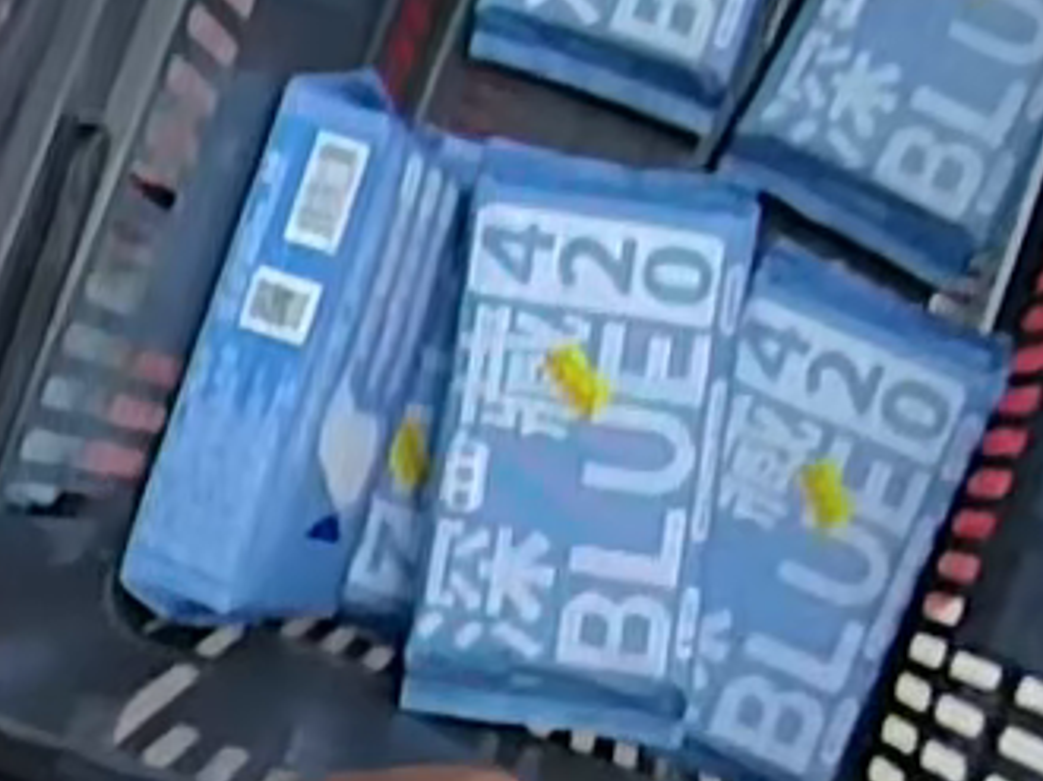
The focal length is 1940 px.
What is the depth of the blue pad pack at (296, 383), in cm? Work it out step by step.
Opposite edges: (372, 75), (182, 622)
True size ≈ 18.0 cm
Apparent size = √((372 − 182)² + (622 − 75)²) = 579 px
Distance from the camera = focal length × true size ÷ apparent size = 1940 × 18.0 ÷ 579 = 60.3 cm
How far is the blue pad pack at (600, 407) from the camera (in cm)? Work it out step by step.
Opposite edges: (623, 165), (535, 733)
True size ≈ 18.1 cm
Apparent size = √((623 − 535)² + (733 − 165)²) = 575 px
Distance from the camera = focal length × true size ÷ apparent size = 1940 × 18.1 ÷ 575 = 61.1 cm
